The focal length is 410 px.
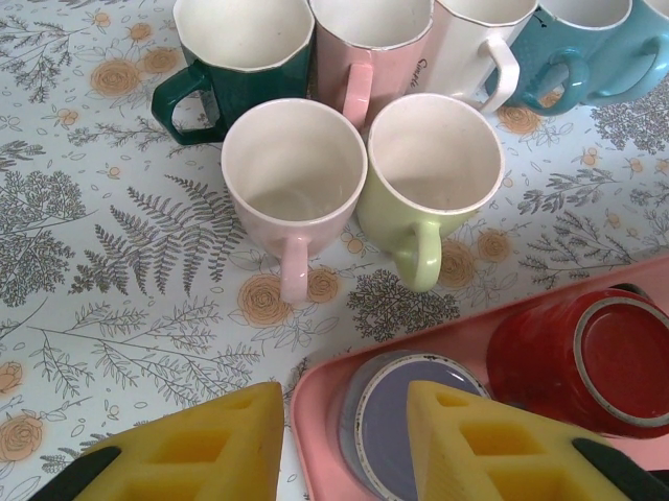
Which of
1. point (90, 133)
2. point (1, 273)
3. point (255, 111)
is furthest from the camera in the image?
point (90, 133)

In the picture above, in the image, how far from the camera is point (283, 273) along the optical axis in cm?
21.9

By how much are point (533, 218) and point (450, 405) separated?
312 mm

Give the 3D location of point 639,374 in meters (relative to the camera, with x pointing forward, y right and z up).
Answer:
(0.222, 0.166, -0.068)

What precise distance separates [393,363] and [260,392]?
5.26 inches

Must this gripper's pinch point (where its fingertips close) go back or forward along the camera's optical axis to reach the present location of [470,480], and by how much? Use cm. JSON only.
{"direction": "back", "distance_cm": 3.9}

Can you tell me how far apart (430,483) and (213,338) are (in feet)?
0.782

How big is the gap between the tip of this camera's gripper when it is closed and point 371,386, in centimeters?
11.5

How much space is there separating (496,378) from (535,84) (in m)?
0.244

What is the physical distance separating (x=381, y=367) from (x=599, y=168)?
0.307m

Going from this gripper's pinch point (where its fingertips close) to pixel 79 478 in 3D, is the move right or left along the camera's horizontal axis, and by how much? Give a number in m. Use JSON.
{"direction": "left", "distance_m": 0.038}

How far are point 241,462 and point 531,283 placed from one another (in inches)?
12.50

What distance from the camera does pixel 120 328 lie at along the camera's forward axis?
28.2 cm

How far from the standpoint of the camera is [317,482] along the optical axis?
0.852ft

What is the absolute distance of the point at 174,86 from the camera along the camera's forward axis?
0.775 ft

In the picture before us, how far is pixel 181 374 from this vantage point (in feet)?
0.907

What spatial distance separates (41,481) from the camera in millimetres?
247

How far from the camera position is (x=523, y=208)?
0.351m

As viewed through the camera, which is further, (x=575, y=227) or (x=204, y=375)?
(x=575, y=227)

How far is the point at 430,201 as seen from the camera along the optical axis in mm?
326

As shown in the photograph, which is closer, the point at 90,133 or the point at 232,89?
the point at 232,89

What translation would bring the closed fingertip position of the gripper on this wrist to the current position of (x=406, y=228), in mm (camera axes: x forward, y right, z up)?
(150, 39, 48)

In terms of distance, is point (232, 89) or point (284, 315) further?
point (284, 315)

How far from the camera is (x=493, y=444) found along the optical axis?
0.071 meters

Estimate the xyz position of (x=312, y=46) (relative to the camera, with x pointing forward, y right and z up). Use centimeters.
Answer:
(25.3, -1.6, 12.8)

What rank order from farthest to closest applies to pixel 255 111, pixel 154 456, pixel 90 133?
1. pixel 90 133
2. pixel 255 111
3. pixel 154 456

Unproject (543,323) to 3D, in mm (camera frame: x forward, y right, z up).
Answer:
(242, 123, -43)
